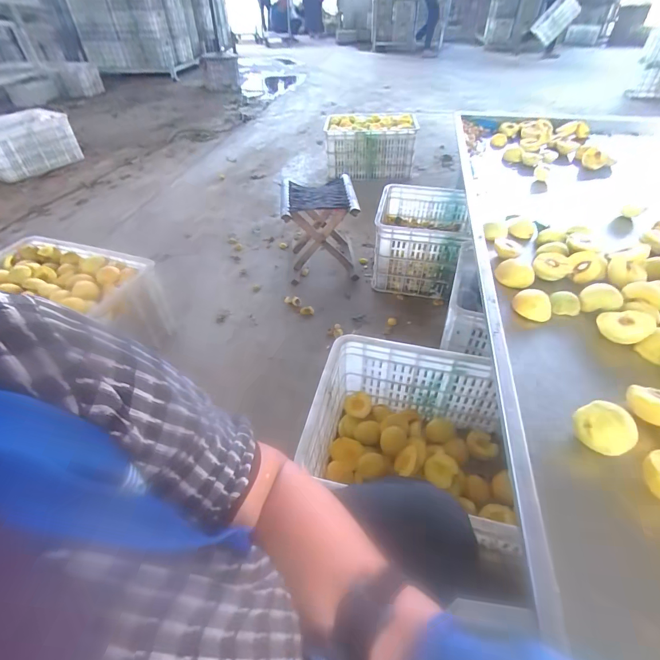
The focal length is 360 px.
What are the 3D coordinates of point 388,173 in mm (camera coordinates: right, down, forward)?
(372, -991, 2297)

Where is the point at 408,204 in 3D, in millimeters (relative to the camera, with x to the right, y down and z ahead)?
(326, -522, 1515)

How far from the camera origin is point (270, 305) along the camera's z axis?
137.4 centimetres

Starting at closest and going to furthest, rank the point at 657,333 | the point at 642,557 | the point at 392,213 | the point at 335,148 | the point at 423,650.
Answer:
the point at 423,650 < the point at 642,557 < the point at 657,333 < the point at 392,213 < the point at 335,148

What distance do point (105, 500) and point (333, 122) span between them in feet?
8.29

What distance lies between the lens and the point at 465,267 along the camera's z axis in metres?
1.22

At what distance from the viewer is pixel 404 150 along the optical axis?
2.15 meters

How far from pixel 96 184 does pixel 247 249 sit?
4.477 ft

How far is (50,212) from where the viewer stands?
2119mm

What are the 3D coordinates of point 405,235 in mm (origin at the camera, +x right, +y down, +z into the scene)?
(260, -323, 1246)

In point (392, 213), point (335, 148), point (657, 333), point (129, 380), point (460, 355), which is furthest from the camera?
point (335, 148)

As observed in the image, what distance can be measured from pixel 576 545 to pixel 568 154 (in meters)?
1.40

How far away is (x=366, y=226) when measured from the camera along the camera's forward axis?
1698mm

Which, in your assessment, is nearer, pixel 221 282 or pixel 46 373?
pixel 46 373

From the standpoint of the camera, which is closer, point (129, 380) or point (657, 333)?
point (129, 380)

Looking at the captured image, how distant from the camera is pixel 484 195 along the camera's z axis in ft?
3.68

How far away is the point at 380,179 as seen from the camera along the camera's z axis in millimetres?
2296

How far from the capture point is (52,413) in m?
0.16

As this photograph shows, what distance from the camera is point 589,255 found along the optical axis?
0.76 metres

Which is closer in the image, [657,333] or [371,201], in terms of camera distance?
[657,333]

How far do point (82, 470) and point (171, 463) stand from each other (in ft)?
0.20

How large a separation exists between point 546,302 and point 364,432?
0.50 metres
